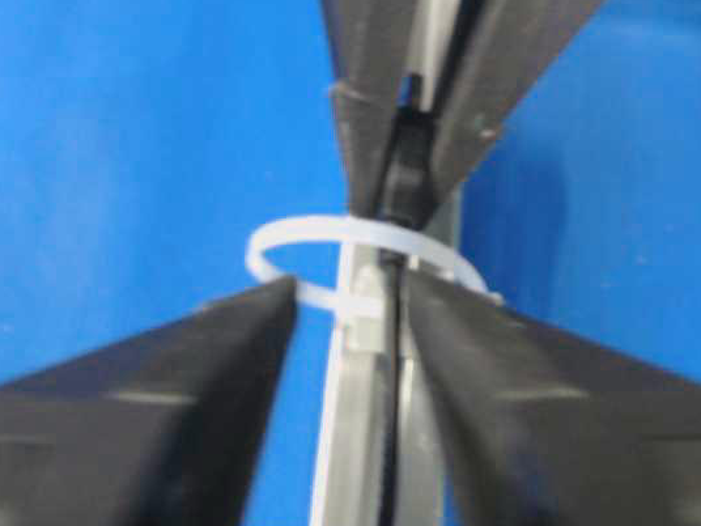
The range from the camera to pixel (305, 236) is 6.3in.
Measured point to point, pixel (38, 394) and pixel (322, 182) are 6.7in apart.
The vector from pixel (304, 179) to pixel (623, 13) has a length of 5.0in.
